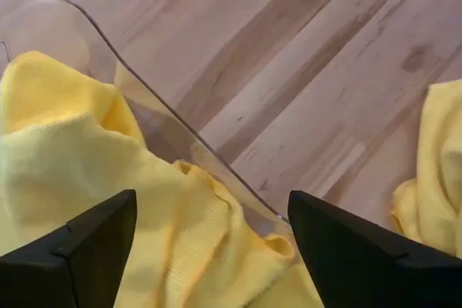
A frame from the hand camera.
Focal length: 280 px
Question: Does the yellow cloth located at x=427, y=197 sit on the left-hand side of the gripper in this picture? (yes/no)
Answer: no

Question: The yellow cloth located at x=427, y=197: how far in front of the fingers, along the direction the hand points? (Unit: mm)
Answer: 135 millimeters

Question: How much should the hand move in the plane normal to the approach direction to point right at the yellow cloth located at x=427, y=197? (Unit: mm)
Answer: 213 millimeters right, 69 millimeters down

